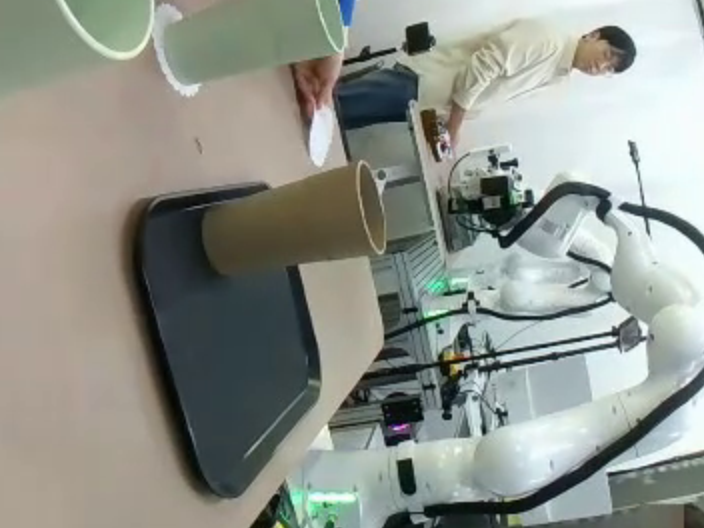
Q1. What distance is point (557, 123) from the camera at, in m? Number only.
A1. 3.430

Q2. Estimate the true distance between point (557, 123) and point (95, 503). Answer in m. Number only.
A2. 3.329

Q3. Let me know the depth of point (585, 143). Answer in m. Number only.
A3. 3.473

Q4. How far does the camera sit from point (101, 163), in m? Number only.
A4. 0.541

